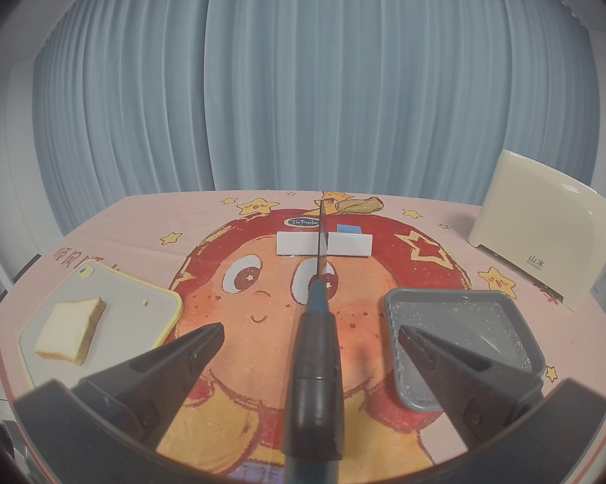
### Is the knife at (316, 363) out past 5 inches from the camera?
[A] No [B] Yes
A

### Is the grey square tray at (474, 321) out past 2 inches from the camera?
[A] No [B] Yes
B

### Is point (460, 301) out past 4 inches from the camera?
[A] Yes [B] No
A

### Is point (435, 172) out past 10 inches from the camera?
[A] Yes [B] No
A

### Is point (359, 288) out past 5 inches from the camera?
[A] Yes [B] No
A

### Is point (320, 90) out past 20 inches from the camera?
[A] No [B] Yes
B

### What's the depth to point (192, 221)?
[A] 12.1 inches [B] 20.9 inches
A

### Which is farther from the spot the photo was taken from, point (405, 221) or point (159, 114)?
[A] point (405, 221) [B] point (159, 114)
B

